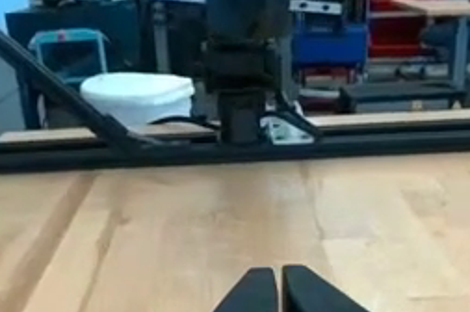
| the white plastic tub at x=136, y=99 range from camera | 220.1 centimetres |
